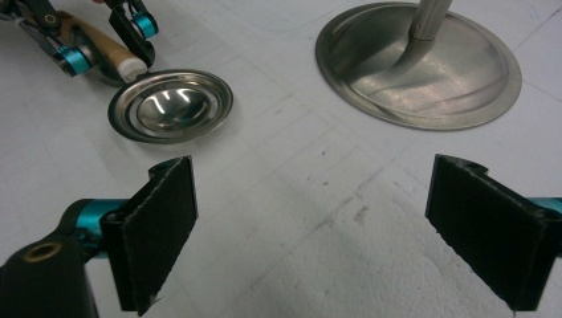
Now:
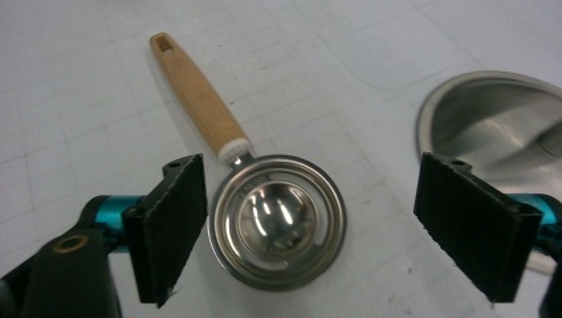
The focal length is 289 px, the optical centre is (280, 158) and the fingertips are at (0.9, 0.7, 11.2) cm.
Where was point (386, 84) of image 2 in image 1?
[285, 27]
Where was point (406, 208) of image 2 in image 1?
[314, 110]
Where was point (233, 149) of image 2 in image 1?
[130, 66]
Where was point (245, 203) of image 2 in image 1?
[145, 101]
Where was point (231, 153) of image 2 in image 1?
[129, 70]
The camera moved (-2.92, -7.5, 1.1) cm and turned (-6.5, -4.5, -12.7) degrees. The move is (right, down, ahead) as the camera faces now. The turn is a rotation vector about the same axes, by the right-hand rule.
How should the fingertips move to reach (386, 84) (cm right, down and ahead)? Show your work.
Same point in image 1: (285, 27)
Lens distortion: small
Corrected for the turn = (285, 27) rotated by (6.5, 4.5, 12.7) degrees = (343, -9)
Disparity in y = -9 − 84 = -93 px
Pixels from centre = -9 − 158 = -167 px
Depth = (focal length × move down − pixels from centre × move ahead) ÷ disparity = (289 × (-7.5) − (-167) × 1.1) ÷ (-93) = (-2167.5 − (-183.7)) ÷ (-93) = -1983.8 ÷ (-93) = 21.3 cm
Right of the camera = (x − centre x) × depth ÷ focal length = (386 − 280) × 21.3 ÷ 289 = 7.8 cm
Down from the camera = (y − centre y) × depth ÷ focal length = (84 − 158) × 21.3 ÷ 289 = -5.5 cm
From the fingertips = (right, down, depth) − fingertips = (7.8, -5.5, 21.3) − (0.9, 0.7, 11.2) = (6.9, -6.2, 10.1) cm
Would closing now pinch that exact spot? no
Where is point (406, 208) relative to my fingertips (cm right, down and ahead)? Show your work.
Same point in image 1: (314, 110)
Lens distortion: small
Corrected for the turn = (314, 110) rotated by (6.5, 4.5, 12.7) degrees = (352, 87)
Disparity in y = 87 − 208 = -121 px
Pixels from centre = 87 − 158 = -71 px
Depth = (focal length × move down − pixels from centre × move ahead) ÷ disparity = (289 × (-7.5) − (-71) × 1.1) ÷ (-121) = (-2167.5 − (-78.1)) ÷ (-121) = -2089.4 ÷ (-121) = 17.3 cm
Right of the camera = (x − centre x) × depth ÷ focal length = (406 − 280) × 17.3 ÷ 289 = 7.5 cm
Down from the camera = (y − centre y) × depth ÷ focal length = (208 − 158) × 17.3 ÷ 289 = 3.0 cm
From the fingertips = (right, down, depth) − fingertips = (7.5, 3.0, 17.3) − (0.9, 0.7, 11.2) = (6.6, 2.3, 6.1) cm
Would closing now pinch that exact spot? no
